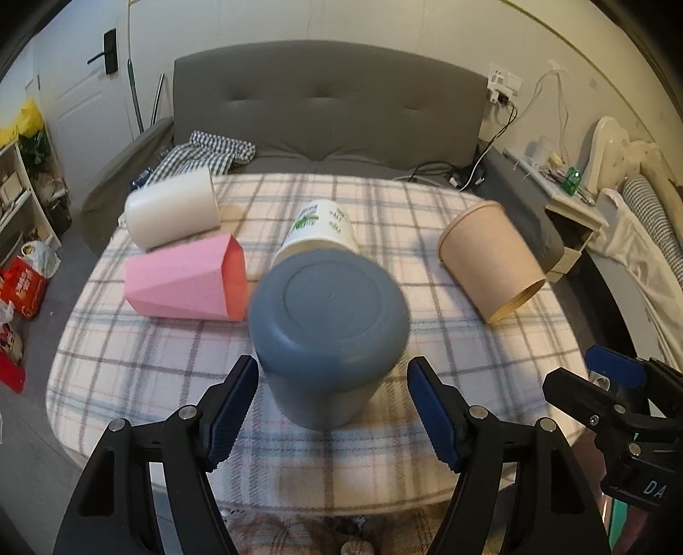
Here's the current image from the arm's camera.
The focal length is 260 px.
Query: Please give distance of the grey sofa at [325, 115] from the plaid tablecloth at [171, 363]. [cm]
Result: 86.2 cm
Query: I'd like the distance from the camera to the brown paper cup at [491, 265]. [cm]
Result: 18.8 cm
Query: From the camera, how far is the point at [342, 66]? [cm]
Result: 61.0 cm
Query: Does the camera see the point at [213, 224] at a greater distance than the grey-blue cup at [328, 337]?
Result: yes
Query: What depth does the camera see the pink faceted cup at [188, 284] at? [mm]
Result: 160 mm
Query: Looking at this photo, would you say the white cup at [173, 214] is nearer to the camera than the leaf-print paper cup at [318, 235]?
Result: no
